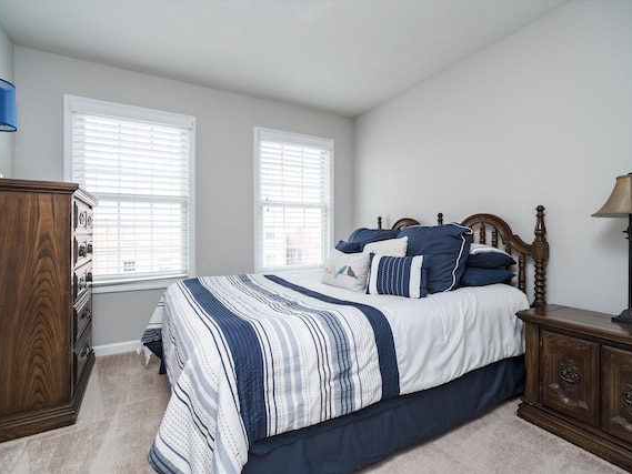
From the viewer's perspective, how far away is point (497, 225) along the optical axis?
255 cm

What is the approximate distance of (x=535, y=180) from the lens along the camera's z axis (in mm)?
2345

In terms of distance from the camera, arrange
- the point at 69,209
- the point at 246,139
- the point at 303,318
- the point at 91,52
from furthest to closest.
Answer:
1. the point at 246,139
2. the point at 91,52
3. the point at 69,209
4. the point at 303,318

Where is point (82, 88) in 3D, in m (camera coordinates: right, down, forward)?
(-2.06, -1.31, 2.76)

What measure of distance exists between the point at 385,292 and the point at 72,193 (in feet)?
6.42

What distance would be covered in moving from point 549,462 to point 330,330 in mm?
1271

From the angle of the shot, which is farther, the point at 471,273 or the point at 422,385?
the point at 471,273

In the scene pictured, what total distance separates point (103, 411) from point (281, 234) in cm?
233

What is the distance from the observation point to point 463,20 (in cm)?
231

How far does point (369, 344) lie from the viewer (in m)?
1.47

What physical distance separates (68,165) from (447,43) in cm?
334

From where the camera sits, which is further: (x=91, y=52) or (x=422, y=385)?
(x=91, y=52)

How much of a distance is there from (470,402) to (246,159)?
2969 mm

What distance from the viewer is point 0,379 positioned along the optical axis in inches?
63.9

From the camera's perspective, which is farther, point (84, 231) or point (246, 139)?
point (246, 139)

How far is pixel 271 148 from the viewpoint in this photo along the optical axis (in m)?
3.69

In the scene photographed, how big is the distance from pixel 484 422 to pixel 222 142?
10.7ft

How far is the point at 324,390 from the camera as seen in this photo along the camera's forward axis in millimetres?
1324

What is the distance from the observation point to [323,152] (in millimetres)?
4074

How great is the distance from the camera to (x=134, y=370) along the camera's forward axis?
101 inches

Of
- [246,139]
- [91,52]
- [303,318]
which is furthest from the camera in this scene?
[246,139]

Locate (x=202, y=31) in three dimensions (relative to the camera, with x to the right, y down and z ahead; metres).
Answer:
(-0.86, -1.55, 2.39)

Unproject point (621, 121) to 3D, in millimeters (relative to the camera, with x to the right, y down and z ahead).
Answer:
(1806, -684, 1930)
